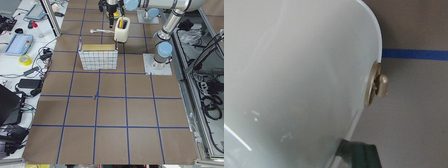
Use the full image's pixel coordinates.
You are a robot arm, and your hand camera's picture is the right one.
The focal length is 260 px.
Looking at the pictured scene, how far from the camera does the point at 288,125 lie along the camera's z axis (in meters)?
0.125

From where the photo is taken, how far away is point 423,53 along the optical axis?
0.235 meters

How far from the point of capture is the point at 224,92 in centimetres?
11.6

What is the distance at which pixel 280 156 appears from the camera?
0.123m

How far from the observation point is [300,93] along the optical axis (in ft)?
0.435

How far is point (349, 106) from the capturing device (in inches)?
6.57

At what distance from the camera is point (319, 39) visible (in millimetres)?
153

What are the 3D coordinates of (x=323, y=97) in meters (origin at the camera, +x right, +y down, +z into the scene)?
(-0.007, 0.007, 0.145)

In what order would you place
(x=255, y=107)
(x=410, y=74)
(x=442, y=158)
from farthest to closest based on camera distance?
(x=442, y=158) → (x=410, y=74) → (x=255, y=107)

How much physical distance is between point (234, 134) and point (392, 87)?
188 mm

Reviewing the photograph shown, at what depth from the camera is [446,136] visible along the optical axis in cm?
28.2

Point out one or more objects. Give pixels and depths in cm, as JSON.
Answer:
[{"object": "beige knob", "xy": [381, 88], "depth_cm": 19.2}]

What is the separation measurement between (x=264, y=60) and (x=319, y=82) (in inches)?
1.25

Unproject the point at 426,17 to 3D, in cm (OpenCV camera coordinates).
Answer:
(7.7, -5.7, 21.5)

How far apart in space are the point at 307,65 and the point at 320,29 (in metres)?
0.030

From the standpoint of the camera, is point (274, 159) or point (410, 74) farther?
point (410, 74)

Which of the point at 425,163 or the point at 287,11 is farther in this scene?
the point at 425,163

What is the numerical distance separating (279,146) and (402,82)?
17.2 cm
